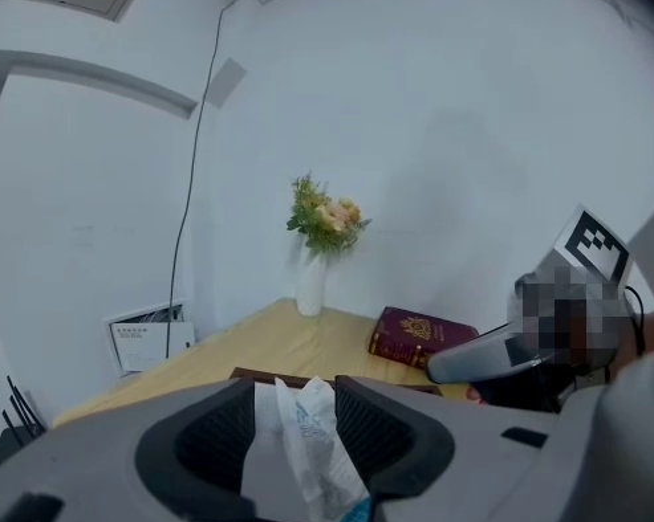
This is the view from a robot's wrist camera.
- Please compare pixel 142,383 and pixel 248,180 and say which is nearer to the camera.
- pixel 142,383
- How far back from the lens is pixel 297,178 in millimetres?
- roughly 567 millimetres
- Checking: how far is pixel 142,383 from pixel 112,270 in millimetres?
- roughly 475 millimetres
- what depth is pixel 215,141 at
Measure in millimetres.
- roughly 670 millimetres
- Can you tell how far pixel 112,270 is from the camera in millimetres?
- roughly 412 millimetres
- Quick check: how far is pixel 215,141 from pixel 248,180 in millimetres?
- roughly 277 millimetres
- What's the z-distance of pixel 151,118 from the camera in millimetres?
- roughly 457 millimetres
